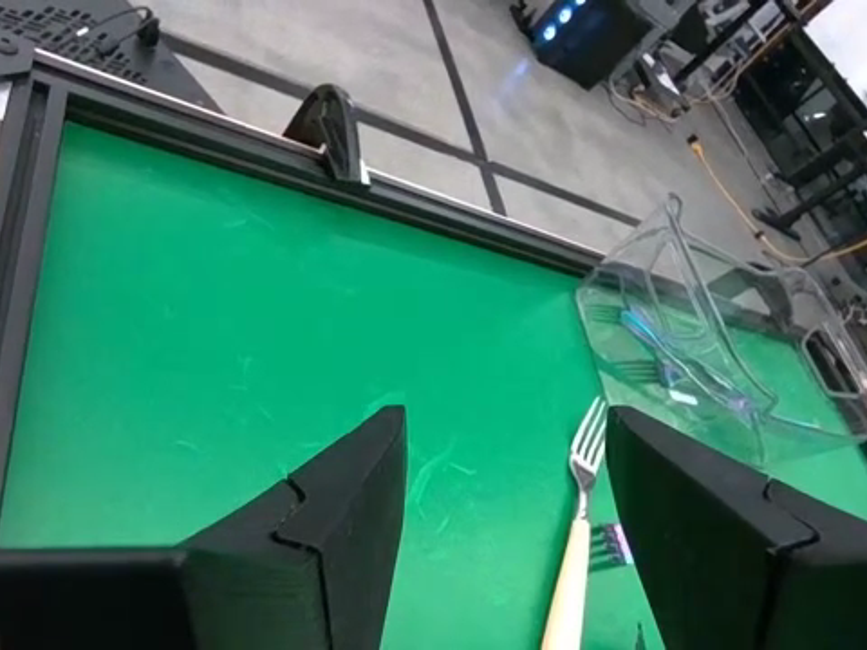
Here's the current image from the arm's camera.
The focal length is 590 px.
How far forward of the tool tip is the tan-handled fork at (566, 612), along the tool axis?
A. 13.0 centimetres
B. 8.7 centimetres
A
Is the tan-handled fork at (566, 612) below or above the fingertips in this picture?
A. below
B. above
A
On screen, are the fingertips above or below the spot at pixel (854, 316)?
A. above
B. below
B
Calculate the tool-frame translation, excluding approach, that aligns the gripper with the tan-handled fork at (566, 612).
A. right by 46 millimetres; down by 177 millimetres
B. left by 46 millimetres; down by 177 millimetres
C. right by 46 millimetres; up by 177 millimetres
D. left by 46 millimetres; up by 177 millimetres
A
